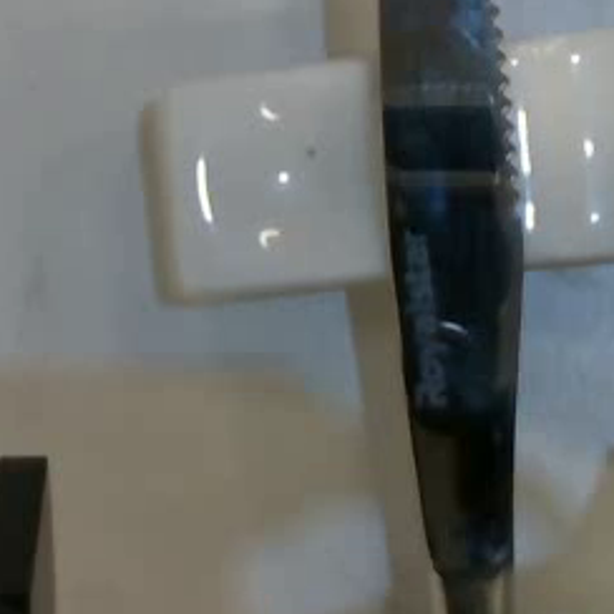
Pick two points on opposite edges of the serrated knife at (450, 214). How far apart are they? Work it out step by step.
Physical size ≈ 1.7 cm
Endpoints: (387, 219), (520, 210)
Size in the image = √((520 − 387)² + (219 − 210)²) = 133 px
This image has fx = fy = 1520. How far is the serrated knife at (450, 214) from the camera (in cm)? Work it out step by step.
Distance from the camera = focal length × physical size / size in the image = 1520 × 1.7 / 133 = 19.4 cm
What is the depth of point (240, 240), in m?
0.213
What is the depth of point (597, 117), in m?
0.208
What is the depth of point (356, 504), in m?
0.224
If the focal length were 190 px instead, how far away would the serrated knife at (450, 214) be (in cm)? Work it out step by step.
Distance from the camera = focal length × physical size / size in the image = 190 × 1.7 / 133 = 2.4 cm
